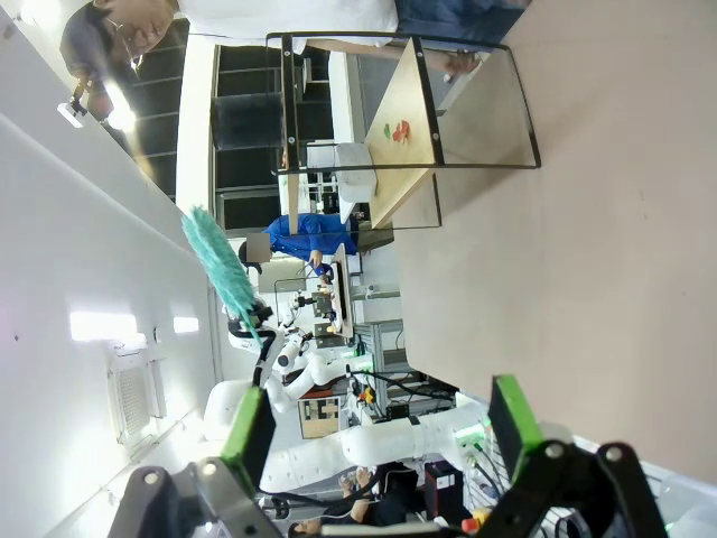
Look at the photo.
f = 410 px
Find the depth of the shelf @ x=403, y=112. Maybe 57.2 centimetres.
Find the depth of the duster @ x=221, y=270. Maybe 85.2 centimetres.
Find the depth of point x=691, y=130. Maybe 25.0 centimetres.
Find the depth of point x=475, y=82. Maybe 64.2 centimetres.
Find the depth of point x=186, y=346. Maybe 438.8 centimetres.
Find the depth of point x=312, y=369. Maybe 230.0 centimetres.
